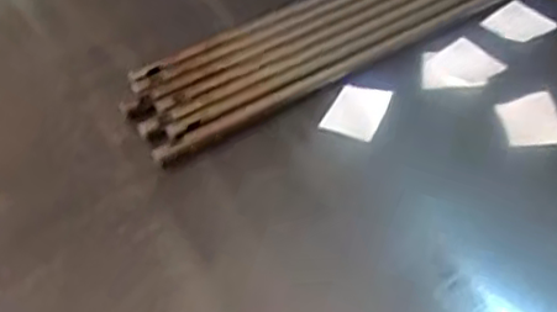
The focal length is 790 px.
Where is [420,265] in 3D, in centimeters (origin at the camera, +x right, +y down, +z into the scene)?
(10.8, 8.3, 59.6)

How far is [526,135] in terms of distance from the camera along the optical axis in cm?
63.3

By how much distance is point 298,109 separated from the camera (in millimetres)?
708

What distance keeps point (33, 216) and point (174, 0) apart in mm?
287

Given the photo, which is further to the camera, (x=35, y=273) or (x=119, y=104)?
(x=119, y=104)

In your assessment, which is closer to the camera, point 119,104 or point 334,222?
point 334,222

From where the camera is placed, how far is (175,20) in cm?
82.6

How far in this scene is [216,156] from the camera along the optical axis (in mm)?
692

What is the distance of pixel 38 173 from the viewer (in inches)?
27.61

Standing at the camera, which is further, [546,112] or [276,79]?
[276,79]

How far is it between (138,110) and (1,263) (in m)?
0.17

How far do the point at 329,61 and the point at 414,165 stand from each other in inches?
5.95

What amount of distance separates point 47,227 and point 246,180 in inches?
6.47

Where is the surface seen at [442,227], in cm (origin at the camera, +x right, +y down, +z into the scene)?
(12.7, 5.5, 60.4)

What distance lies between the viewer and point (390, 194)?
2.058 feet

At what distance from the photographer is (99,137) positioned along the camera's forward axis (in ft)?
2.36

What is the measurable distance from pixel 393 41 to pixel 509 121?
0.15 metres

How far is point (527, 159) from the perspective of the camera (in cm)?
62.5

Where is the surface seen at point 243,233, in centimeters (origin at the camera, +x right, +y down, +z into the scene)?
(-2.7, 6.2, 63.8)

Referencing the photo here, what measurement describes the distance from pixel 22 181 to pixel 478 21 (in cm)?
43.7

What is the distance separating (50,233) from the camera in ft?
2.18
